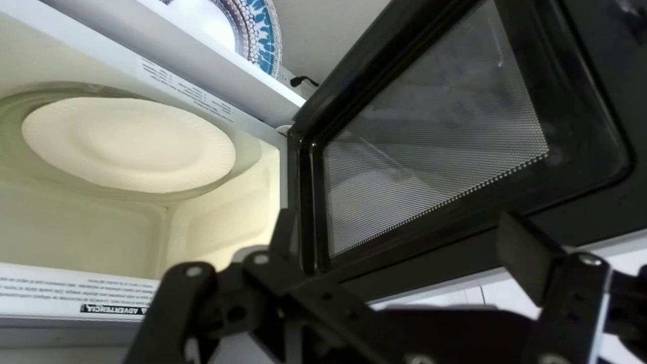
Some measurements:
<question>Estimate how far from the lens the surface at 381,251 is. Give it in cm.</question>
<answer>~30.4 cm</answer>
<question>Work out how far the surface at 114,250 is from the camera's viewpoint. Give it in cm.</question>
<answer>~58.8 cm</answer>
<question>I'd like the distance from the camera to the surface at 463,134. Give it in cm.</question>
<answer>~28.1 cm</answer>
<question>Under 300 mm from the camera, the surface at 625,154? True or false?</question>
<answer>True</answer>
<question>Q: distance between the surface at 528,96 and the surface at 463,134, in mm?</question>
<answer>~56 mm</answer>
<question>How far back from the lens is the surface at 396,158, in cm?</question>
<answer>~34.7 cm</answer>
